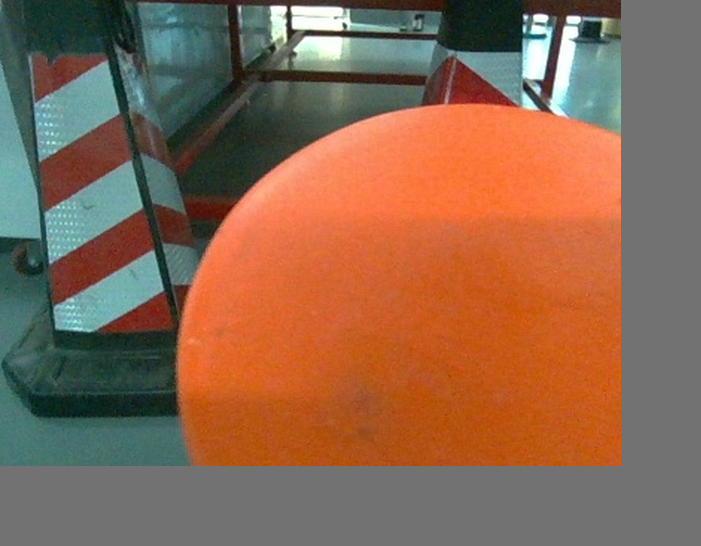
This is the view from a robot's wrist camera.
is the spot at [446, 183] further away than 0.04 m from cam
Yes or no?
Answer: yes
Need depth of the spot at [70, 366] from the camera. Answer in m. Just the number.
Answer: 0.927
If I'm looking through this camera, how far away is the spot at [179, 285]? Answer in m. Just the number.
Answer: 0.945
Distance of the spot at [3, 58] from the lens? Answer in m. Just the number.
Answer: 1.091
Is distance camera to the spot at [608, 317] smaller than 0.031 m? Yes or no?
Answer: no
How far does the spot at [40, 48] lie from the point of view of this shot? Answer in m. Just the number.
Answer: 0.800
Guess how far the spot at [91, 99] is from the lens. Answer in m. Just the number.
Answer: 0.821
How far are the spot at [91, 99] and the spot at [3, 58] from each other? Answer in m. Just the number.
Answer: 0.376
